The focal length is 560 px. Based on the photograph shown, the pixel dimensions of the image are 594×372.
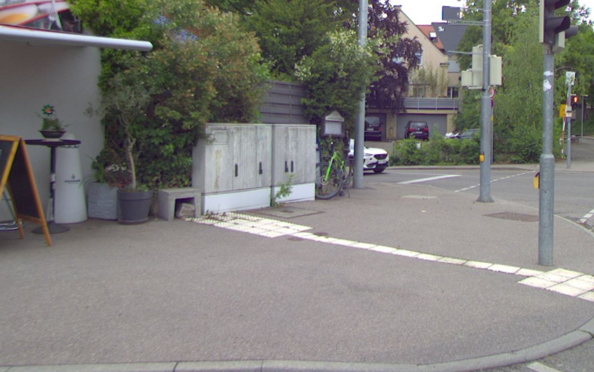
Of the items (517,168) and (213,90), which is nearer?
(213,90)

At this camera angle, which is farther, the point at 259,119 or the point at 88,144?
the point at 259,119

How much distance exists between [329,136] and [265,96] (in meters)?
1.87

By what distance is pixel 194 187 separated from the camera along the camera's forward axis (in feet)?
28.3

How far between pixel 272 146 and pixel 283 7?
4.29 m

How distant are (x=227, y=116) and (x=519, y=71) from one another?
2042cm

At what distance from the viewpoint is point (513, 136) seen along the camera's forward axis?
2987 centimetres

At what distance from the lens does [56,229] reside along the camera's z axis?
7.44 metres

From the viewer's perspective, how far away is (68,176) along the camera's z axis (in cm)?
811

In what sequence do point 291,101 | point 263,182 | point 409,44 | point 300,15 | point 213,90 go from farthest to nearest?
1. point 409,44
2. point 300,15
3. point 291,101
4. point 263,182
5. point 213,90

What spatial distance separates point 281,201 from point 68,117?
3.63 metres

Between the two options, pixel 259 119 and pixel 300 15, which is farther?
pixel 300 15

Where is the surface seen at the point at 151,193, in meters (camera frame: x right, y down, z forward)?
(-2.11, 0.08, 8.47)

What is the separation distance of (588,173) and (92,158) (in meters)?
16.5

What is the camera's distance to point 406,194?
12.7 m

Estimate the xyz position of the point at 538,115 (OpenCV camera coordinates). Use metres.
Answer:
(11.38, -3.16, 25.33)

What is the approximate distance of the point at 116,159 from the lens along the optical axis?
28.8ft

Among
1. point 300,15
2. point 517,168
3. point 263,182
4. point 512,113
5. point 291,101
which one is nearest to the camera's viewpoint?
point 263,182

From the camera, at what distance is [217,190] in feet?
29.1

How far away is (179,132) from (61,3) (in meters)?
2.44

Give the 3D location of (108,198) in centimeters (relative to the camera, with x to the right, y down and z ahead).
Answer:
(-270, 16, 838)

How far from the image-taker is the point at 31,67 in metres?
8.08

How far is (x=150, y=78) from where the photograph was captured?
8.15 m
